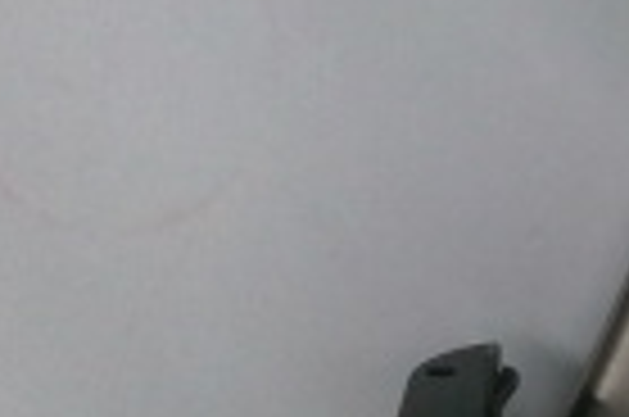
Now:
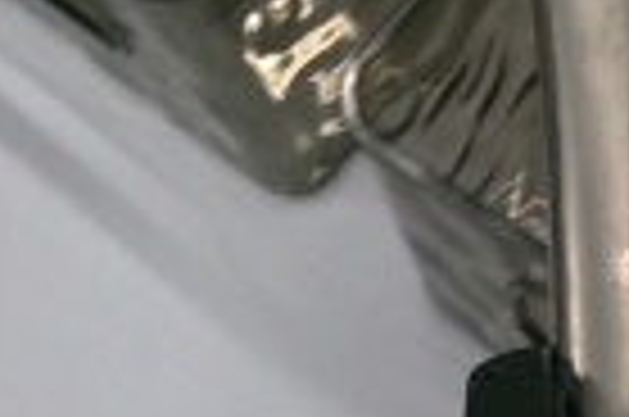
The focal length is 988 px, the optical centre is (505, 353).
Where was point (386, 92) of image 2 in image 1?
moved
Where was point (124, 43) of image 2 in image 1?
out of view
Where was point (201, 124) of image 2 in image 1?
out of view
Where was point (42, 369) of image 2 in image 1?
out of view
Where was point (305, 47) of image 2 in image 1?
out of view
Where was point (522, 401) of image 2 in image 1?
on the gripper
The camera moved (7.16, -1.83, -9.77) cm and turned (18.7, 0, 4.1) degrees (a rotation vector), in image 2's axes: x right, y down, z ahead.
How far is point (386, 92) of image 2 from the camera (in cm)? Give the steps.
In image 1: it moved, so can't triangulate
Depth ≈ 15.0 cm
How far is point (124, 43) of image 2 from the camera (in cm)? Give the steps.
In image 1: out of view, so can't triangulate
Depth ≈ 20.0 cm
